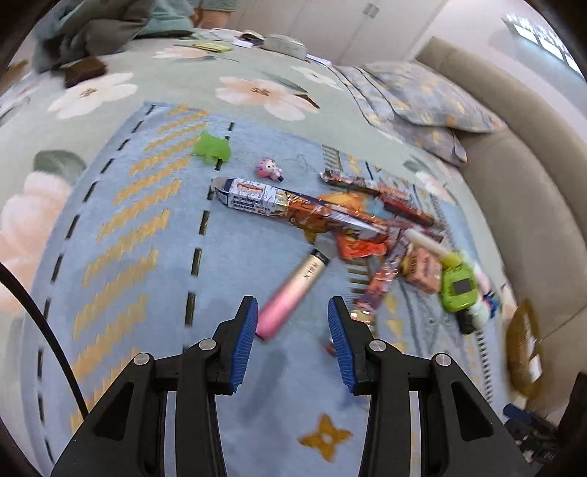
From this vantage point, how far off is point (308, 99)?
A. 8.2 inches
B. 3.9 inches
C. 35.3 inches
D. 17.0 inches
D
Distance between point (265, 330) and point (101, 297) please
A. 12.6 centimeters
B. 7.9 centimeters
A
